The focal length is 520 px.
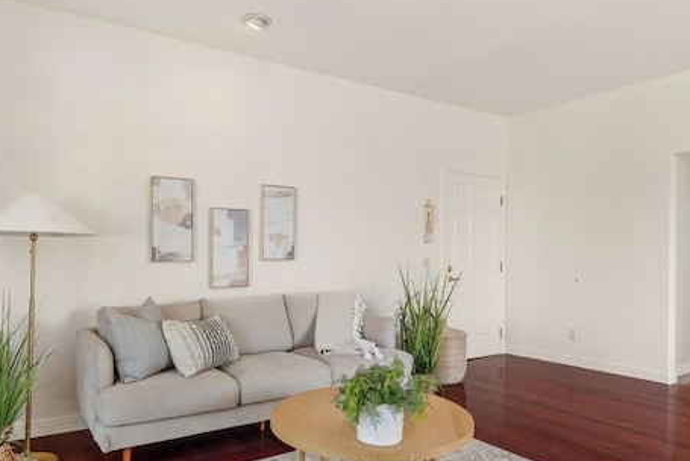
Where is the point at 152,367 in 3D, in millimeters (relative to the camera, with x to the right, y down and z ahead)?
(-1111, 792, 2904)

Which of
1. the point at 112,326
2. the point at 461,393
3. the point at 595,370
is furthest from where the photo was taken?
the point at 595,370

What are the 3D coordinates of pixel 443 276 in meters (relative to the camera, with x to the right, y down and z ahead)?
(1.02, 0.49, 5.36)

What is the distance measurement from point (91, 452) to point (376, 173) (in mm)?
3249

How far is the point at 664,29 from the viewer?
370 cm

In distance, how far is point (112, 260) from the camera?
11.4 feet

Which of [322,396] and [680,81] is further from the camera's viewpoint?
[680,81]

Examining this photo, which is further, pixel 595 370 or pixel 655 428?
pixel 595 370

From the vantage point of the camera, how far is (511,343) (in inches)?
231

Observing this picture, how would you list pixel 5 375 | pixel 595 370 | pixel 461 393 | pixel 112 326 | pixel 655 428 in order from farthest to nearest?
pixel 595 370 → pixel 461 393 → pixel 655 428 → pixel 112 326 → pixel 5 375

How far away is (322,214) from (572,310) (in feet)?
9.29

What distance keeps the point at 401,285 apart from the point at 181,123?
2.57 metres

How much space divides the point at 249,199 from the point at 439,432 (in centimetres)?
253

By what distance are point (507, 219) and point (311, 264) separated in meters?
2.68

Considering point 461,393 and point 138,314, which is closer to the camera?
point 138,314

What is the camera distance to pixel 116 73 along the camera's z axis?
11.6ft

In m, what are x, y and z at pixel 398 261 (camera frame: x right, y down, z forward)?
(0.52, 0.31, 5.05)

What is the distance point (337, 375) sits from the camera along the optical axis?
340cm

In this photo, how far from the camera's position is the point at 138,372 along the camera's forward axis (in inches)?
112

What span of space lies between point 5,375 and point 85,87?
1962 mm

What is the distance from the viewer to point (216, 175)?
393cm

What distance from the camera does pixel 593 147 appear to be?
5.23 m

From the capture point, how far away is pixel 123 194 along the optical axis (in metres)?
3.53
